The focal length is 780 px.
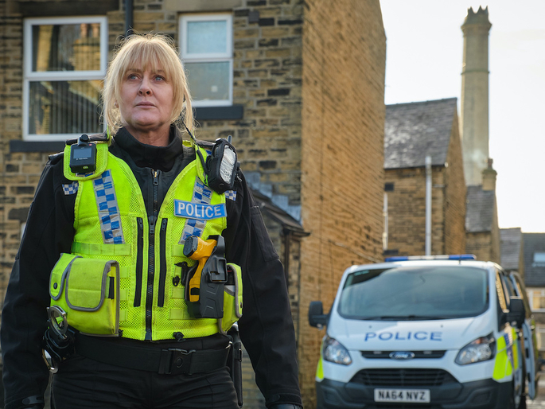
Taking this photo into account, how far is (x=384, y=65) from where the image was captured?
623 inches

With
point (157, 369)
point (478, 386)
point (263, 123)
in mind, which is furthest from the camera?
point (263, 123)

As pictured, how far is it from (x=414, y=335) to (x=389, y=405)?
711 mm

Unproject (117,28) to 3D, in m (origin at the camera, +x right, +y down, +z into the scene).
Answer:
(-2.01, -2.28, 10.03)

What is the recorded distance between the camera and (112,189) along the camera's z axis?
240 centimetres

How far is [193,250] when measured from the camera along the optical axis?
7.73 feet

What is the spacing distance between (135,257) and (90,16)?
8.41m

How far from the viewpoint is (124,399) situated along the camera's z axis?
7.32 feet

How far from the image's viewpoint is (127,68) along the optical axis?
254 cm

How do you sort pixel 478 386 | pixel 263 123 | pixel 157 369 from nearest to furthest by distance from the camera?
pixel 157 369
pixel 478 386
pixel 263 123

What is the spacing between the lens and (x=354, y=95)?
43.7 ft

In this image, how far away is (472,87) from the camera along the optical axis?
175 ft

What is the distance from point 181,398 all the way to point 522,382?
24.8 ft

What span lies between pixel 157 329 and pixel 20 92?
833 cm

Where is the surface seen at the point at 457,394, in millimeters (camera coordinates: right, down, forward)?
(1722, 1765, 7351)

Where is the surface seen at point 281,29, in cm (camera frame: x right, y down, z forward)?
(11, -223, 997)

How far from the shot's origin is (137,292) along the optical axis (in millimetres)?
2330

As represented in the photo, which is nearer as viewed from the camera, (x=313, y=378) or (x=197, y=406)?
(x=197, y=406)

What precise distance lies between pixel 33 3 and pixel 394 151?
56.0ft

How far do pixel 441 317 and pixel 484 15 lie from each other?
48882 mm

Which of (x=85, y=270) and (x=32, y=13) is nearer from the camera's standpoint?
(x=85, y=270)

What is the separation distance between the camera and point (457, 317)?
7916 millimetres

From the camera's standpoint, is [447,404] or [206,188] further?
[447,404]
